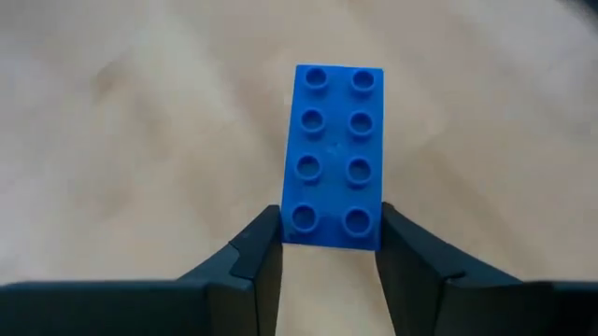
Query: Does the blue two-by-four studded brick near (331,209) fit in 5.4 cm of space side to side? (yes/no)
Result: yes
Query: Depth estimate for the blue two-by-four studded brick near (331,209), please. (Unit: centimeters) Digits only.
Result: 9.4
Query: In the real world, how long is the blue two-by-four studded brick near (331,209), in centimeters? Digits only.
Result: 6.1
